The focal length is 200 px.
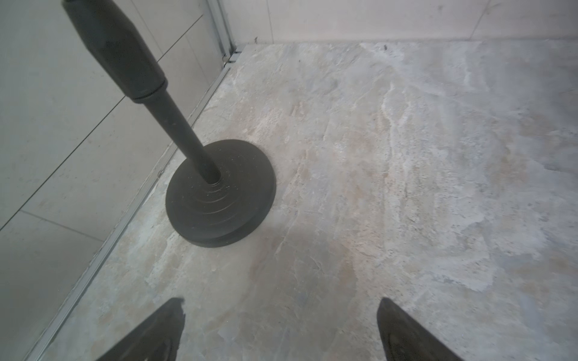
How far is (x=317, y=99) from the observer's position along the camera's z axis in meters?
0.25

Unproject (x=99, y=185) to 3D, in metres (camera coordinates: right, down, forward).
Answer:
(-0.219, -0.002, 0.242)

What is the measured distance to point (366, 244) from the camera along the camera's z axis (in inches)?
6.41

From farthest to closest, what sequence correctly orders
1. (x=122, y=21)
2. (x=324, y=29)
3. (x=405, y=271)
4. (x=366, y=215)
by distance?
(x=324, y=29) → (x=366, y=215) → (x=405, y=271) → (x=122, y=21)

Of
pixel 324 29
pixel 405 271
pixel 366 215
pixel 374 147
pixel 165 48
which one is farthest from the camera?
pixel 324 29

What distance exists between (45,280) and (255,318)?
0.23m

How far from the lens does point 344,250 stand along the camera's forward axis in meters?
0.16

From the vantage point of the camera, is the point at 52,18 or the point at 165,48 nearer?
the point at 52,18

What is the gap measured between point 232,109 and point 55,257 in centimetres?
24.9

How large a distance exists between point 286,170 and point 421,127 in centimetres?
14.5

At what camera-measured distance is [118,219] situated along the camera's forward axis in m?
0.26

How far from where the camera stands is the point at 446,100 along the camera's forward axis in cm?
21.9

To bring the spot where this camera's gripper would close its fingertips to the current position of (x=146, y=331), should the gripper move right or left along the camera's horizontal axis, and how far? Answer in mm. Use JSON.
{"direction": "left", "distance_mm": 47}

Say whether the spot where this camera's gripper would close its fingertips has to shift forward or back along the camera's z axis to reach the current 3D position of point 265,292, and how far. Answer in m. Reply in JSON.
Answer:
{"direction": "forward", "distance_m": 0.063}

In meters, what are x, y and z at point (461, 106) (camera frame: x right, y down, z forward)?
(0.188, -0.079, 0.212)

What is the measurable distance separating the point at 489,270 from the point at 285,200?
15.8 cm

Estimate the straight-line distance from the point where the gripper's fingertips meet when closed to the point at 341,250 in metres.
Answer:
0.08

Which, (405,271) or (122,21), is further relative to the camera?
(405,271)

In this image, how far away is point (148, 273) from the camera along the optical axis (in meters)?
0.18

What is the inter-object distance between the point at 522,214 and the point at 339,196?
0.13 meters

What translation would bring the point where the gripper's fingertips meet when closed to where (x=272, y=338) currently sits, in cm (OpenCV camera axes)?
(-0.7, 5.1, 4.8)

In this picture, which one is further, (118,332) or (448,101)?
(448,101)

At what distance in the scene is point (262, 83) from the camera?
11.40 inches

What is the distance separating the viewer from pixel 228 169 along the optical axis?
0.21m

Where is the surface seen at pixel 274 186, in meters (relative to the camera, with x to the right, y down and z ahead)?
(-0.008, 0.000, 0.195)

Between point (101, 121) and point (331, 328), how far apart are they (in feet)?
1.01

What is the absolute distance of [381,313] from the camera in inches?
3.55
